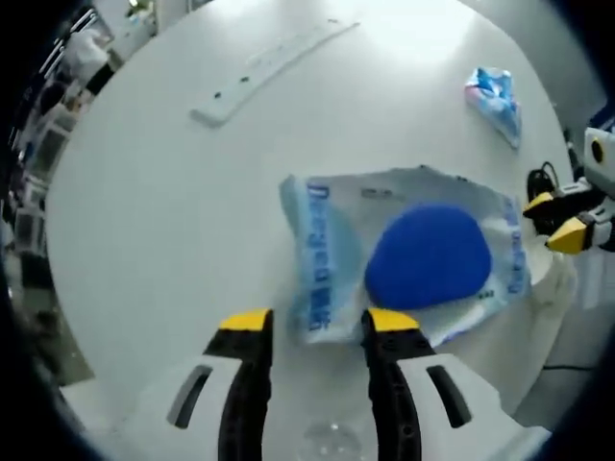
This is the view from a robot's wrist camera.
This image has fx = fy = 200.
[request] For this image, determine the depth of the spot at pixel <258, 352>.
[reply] ~0.069 meters
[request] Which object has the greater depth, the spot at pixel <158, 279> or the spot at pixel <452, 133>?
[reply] the spot at pixel <452, 133>
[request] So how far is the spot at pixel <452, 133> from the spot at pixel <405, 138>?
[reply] ~0.063 meters
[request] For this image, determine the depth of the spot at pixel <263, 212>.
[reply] ~0.144 meters
